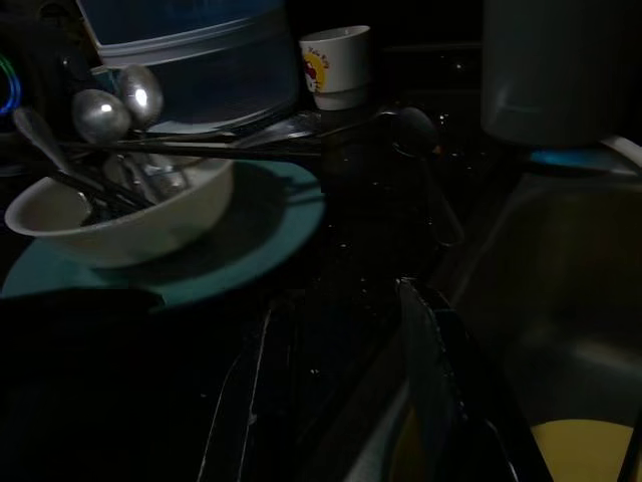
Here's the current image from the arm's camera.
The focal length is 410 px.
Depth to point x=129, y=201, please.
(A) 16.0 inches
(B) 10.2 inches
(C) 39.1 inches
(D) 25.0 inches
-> (B) 10.2 inches
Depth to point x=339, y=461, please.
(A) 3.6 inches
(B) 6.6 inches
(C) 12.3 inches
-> (B) 6.6 inches
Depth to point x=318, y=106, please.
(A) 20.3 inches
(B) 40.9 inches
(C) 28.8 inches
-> (A) 20.3 inches
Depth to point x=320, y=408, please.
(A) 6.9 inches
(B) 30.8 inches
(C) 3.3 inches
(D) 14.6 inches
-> (A) 6.9 inches
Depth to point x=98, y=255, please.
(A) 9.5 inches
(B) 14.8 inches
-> (A) 9.5 inches
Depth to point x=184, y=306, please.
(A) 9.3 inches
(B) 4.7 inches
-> (A) 9.3 inches
